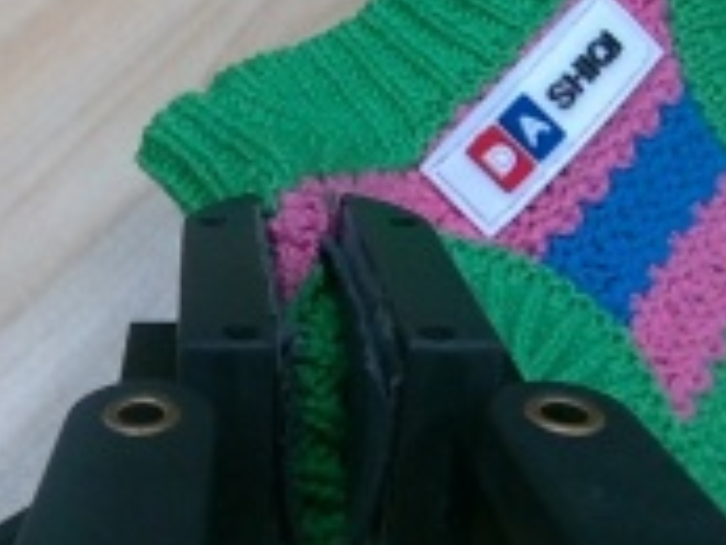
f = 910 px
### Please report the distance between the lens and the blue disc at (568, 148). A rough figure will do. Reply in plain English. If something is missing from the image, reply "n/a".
n/a

### Tell me how far into the scene the white brand label at (543, 111) sits, measured from the camera. A rough figure will do. Reply in plain English. If something is missing from the image, reply "n/a".
I'd estimate 13 cm.

### Calculate the distance from the spot at (635, 391) to the spot at (556, 102). A rough figure will do. Reply in plain English.
I'd say 4 cm.

